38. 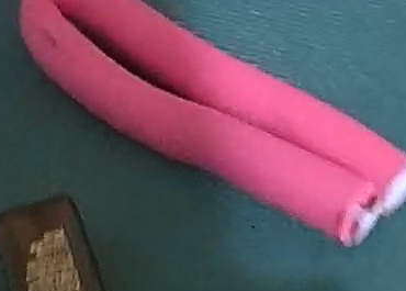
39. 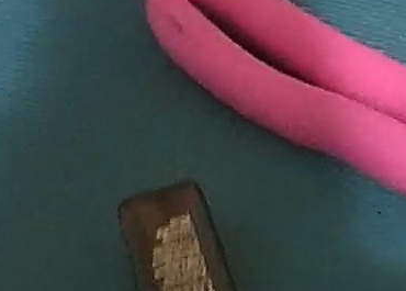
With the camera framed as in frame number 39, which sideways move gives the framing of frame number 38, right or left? right
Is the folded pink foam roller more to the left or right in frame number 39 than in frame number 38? right
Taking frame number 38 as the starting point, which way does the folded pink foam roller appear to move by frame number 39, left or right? right
